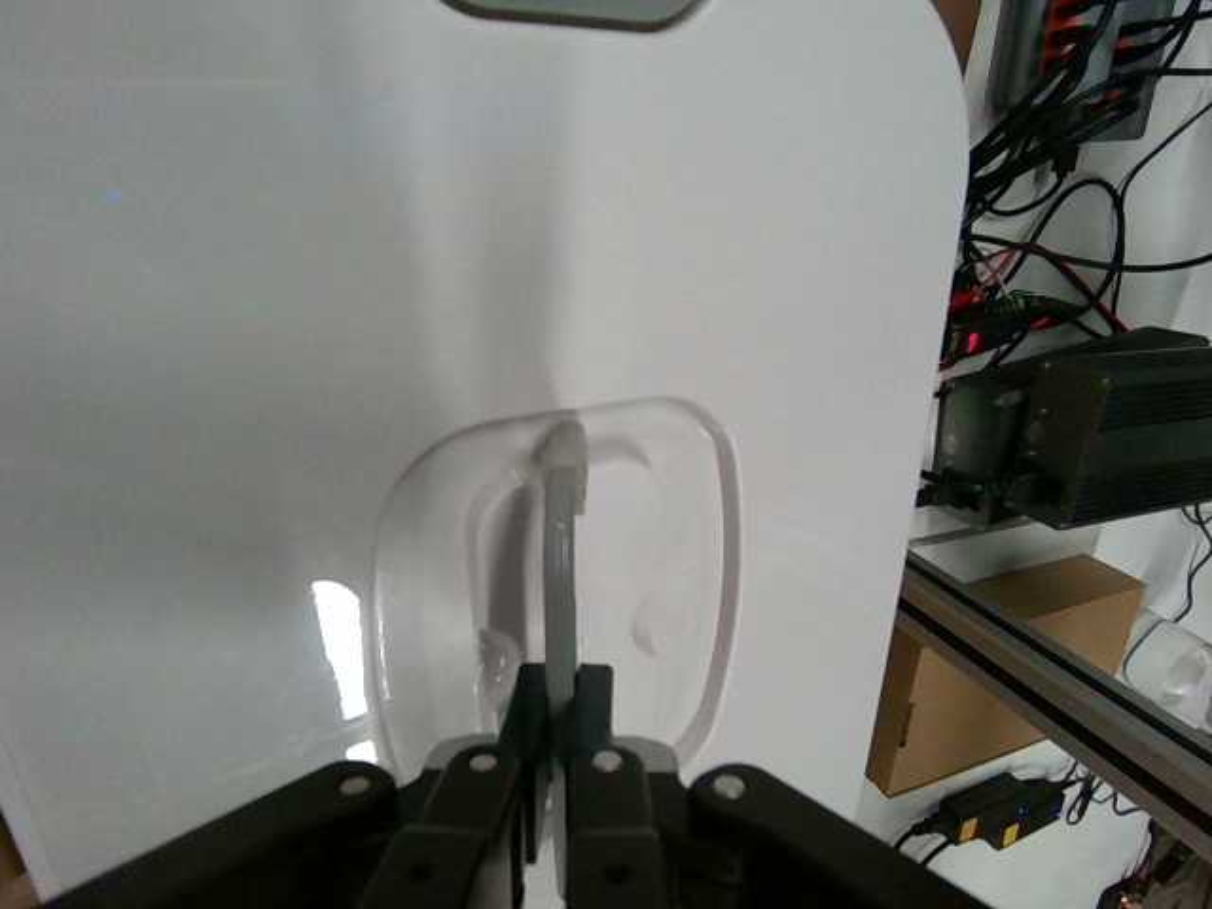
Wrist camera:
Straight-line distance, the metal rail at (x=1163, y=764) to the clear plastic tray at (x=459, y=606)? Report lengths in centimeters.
I'd say 39.8 cm.
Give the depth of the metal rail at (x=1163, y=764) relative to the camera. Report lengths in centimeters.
Somewhere near 37.9 cm.
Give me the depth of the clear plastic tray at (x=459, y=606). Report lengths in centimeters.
Estimated at 18.4 cm.
